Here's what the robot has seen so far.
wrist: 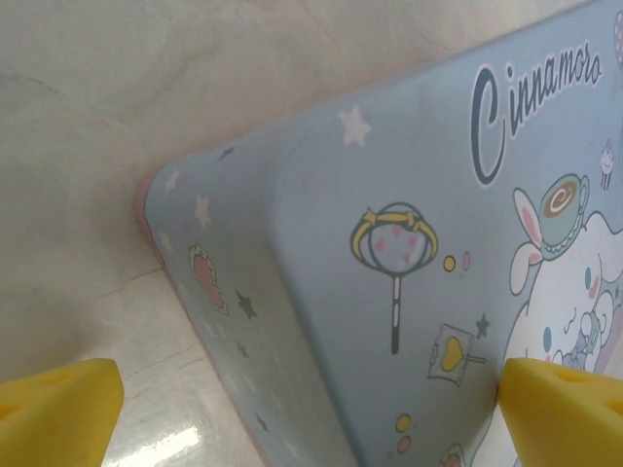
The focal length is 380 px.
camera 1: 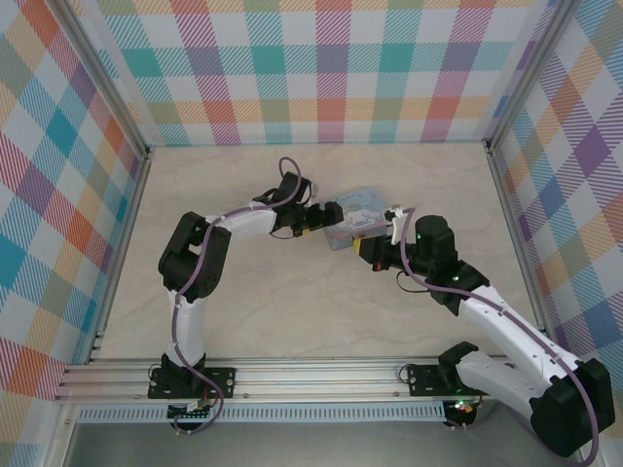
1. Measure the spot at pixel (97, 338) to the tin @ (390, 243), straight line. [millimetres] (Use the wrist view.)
88 millimetres.
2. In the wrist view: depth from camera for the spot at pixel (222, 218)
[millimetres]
65 millimetres.
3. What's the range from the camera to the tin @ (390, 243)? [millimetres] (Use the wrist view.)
64 millimetres.
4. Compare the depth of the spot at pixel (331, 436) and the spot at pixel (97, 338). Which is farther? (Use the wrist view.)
The spot at pixel (97, 338).
